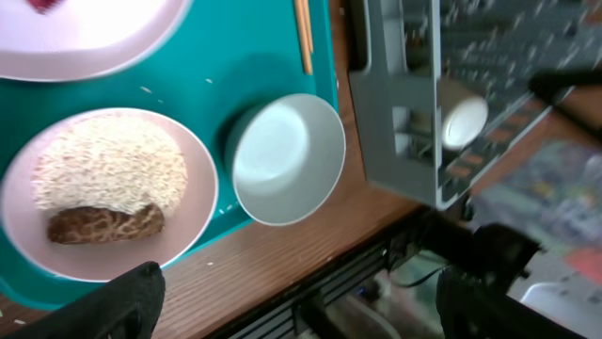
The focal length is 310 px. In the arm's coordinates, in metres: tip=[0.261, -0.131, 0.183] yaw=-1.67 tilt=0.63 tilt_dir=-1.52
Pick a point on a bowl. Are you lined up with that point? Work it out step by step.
Bowl: pixel (285, 146)
Spot straight below the gripper: (163, 145)
Offset right in the image ≈ 0.118 m
Offset up in the image ≈ -0.024 m
Image right, in the arm's axes = (cos(yaw), sin(yaw)) = (cos(-1.67), sin(-1.67)) = (-0.099, -0.995)
Image up, in the arm's axes = (-sin(yaw), cos(yaw)) = (0.995, -0.099)
Move = offset right · image right + offset up · image up = 0.118 · (-0.099, -0.995) + (-0.024) · (0.995, -0.099) = (-0.036, -0.115) m
Target = tip + move = (0.261, -0.131) + (-0.036, -0.115) = (0.225, -0.246) m
Length of the move = √((-0.036)² + (-0.115)²) = 0.121 m
Lined up (within 0.02 m)? 0.121 ≥ 0.02, so no
